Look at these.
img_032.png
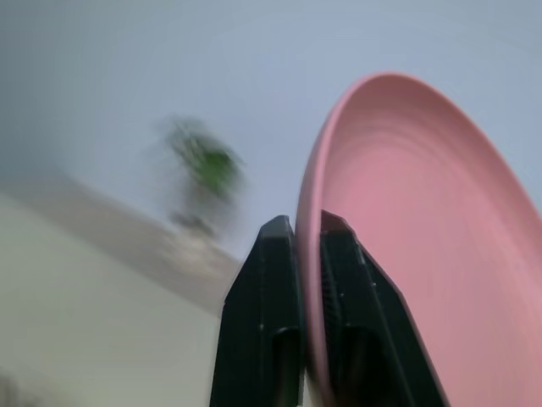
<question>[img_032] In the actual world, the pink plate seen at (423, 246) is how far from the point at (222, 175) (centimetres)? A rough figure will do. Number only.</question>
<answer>59</answer>
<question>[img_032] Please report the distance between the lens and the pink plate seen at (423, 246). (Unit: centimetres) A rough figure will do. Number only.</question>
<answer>15</answer>
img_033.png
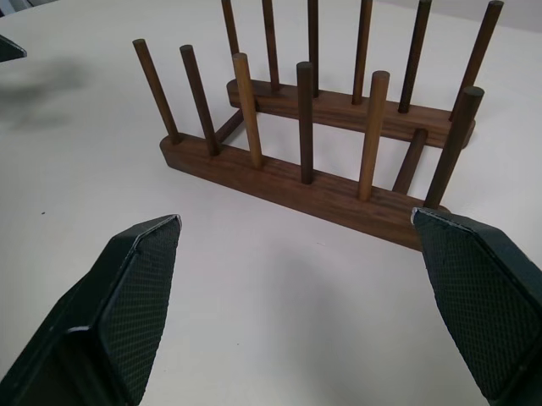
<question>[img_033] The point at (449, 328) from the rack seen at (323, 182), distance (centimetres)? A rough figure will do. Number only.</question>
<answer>14</answer>
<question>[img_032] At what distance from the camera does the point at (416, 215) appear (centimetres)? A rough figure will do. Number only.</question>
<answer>16</answer>
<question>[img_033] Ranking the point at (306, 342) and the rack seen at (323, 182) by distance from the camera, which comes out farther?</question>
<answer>rack seen at (323, 182)</answer>
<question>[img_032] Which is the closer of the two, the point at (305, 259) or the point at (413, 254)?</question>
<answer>point at (305, 259)</answer>
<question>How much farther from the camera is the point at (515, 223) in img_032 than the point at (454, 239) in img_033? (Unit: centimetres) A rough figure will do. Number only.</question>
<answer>11</answer>
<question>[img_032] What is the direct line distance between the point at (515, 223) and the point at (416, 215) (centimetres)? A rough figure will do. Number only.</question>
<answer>8</answer>
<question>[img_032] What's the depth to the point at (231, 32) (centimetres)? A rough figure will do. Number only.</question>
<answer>75</answer>
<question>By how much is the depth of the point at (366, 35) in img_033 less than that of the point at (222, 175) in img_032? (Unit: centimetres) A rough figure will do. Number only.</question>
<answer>47</answer>
